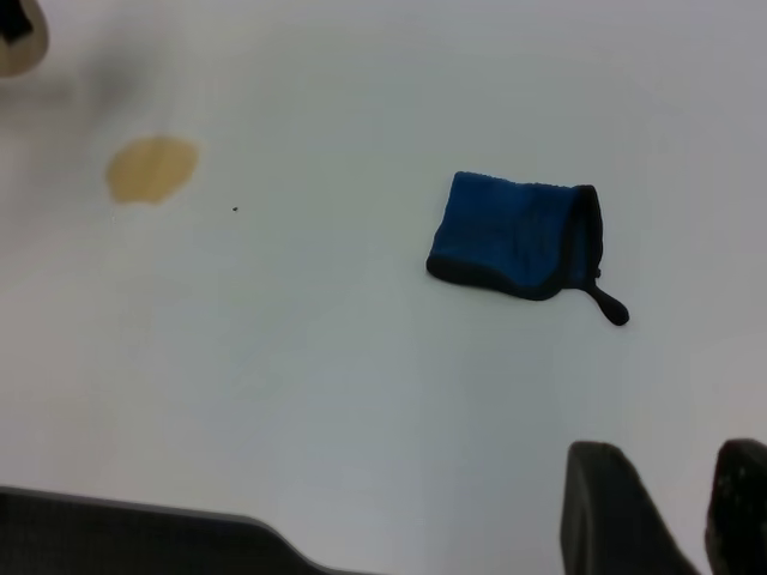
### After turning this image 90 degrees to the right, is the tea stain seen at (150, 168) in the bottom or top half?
Top

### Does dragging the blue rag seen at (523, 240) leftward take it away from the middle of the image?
No

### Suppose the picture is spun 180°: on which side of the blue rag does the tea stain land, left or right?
Right

